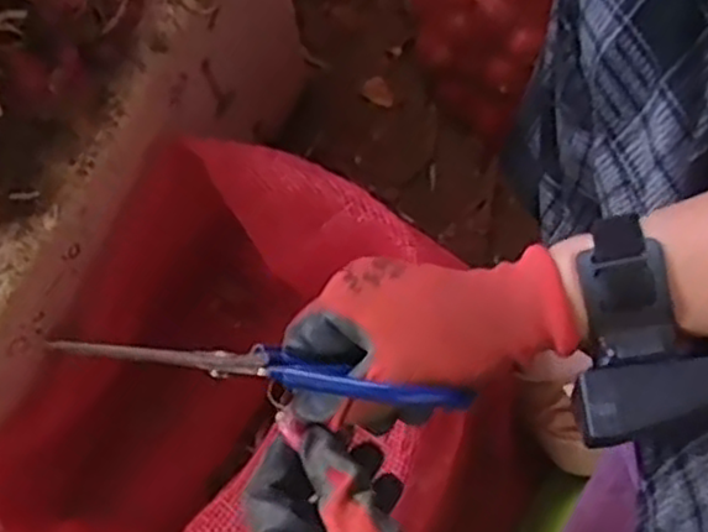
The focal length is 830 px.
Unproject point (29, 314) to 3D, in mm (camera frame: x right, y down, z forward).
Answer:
(-214, 32, 544)

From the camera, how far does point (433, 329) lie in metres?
0.377

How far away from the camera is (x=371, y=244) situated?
1.854 ft

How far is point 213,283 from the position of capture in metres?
0.677

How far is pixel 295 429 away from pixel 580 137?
26.0 centimetres

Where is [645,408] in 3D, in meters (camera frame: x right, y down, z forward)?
(0.128, 0.063, 0.368)

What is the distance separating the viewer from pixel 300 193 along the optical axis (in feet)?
1.878

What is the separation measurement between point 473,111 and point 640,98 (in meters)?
0.417

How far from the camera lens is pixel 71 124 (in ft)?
1.699

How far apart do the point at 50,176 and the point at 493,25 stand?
1.426 feet

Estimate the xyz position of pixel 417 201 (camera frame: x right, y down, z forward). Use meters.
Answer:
(0.066, -0.068, 0.876)

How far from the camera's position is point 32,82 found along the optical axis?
1.625 ft

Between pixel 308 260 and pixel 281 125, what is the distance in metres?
0.279

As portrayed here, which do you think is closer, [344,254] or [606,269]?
[606,269]

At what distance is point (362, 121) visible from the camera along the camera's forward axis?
88.6 centimetres

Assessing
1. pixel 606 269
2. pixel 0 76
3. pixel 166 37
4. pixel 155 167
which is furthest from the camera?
pixel 155 167

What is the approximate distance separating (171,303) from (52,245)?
0.487ft

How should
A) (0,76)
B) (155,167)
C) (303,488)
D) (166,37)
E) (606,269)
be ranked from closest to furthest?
(606,269)
(303,488)
(0,76)
(166,37)
(155,167)

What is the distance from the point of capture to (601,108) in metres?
0.459

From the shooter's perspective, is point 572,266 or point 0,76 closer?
point 572,266

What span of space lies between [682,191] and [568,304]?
10.5 cm

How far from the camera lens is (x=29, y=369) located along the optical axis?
1.854ft

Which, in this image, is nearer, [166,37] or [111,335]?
[166,37]
